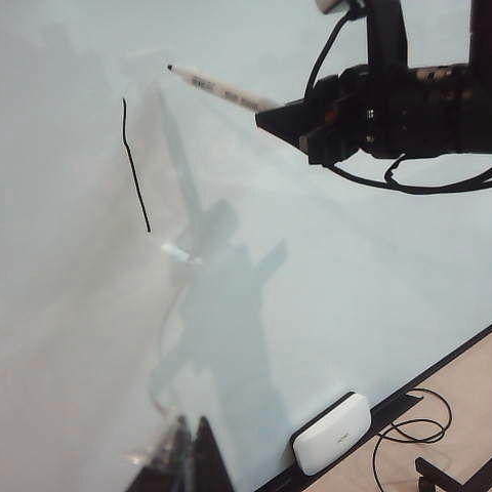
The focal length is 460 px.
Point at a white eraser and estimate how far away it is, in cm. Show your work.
Pixel: (336, 429)
Endpoints: (297, 459), (368, 406)
Size in the image = √((368 − 297)² + (459 − 406)²) = 89 px
Physical size ≈ 13.1 cm
Distance from the camera = focal length × physical size / size in the image = 460 × 13.1 / 89 = 67.7 cm
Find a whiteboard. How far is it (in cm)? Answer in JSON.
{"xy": [284, 287], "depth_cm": 57.4}
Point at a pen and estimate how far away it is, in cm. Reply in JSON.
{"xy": [196, 77], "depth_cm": 45.9}
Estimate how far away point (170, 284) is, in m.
0.492
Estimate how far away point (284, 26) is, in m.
0.498
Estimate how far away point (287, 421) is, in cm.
62.5
